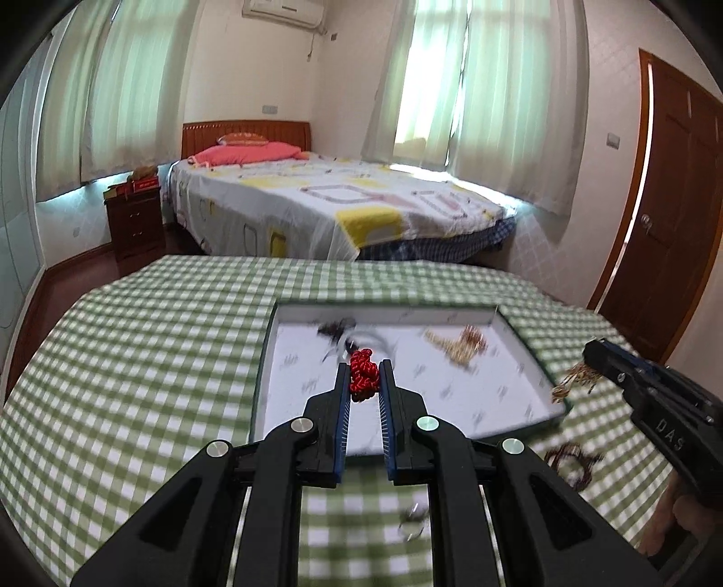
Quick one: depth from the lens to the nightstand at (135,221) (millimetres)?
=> Roughly 1408 millimetres from the viewpoint.
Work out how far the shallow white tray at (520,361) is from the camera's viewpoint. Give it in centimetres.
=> Roughly 33.6 centimetres.
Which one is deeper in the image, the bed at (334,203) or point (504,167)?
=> I'd go with point (504,167).
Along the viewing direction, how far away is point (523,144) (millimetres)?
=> Approximately 1272 millimetres.
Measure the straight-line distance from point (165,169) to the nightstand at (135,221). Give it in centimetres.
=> Just about 53.2 centimetres.
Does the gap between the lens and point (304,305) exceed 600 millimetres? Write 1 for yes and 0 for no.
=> 0
